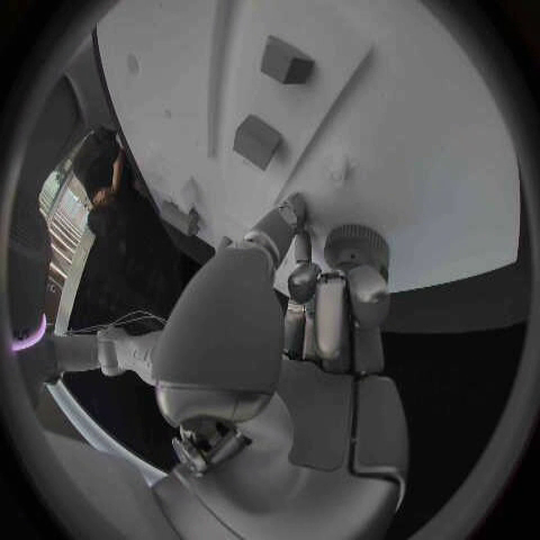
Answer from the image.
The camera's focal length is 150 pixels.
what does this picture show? a fisheye view from a robot's hand, with its metal fingers holding a ridged round part over a table.
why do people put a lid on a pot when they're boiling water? it keeps the heat in so the water boils faster.
How far does the camera sit from the point at (226, 127)? Report lengths in cm. Just the number. 9.0
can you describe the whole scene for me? a robotic hand with a big thumb and jointed fingers reaches over a pale table, gripping a round part with a ridged edge. a couple of dark blocks sit further along the table, and someone in dark clothes is off to the left. the wide round lens leaves the corners of the picture black.
Need depth of the point at (183, 181) from the camera. Report lengths in cm. Just the number. 15.9
Where along the depth axis is the blocks near (257, 141), counting from the camera? Report lengths in cm. Just the number. 6.7
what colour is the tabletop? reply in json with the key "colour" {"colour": "light grey"}
